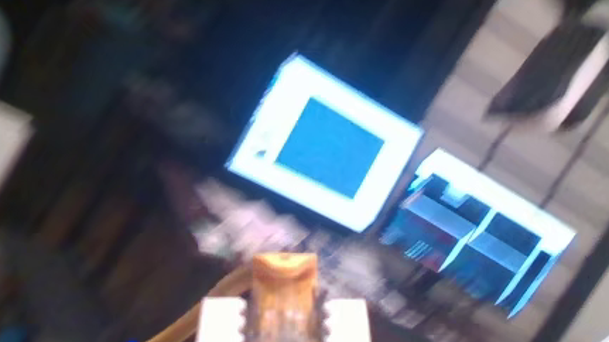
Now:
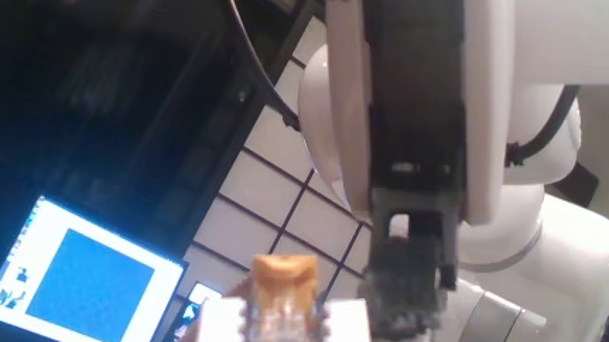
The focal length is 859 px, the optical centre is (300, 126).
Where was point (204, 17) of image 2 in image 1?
out of view
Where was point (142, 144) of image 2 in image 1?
[386, 7]
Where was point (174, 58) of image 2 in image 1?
out of view
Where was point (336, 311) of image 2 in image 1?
on the gripper
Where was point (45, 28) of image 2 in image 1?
out of view
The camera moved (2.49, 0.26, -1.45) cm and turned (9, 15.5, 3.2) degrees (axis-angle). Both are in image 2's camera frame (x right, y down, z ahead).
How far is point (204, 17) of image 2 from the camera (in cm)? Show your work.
Same point in image 1: out of view, so can't triangulate
Depth ≈ 323.2 cm
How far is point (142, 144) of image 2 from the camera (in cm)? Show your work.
Same point in image 1: (386, 7)
Lens distortion: small
Corrected for the turn = (386, 7) rotated by (-9, -15.5, -3.2) degrees = (149, 145)
Disparity in x = 149 - 142 = 7 px, too small to triangulate
Depth ≈ 314.5 cm
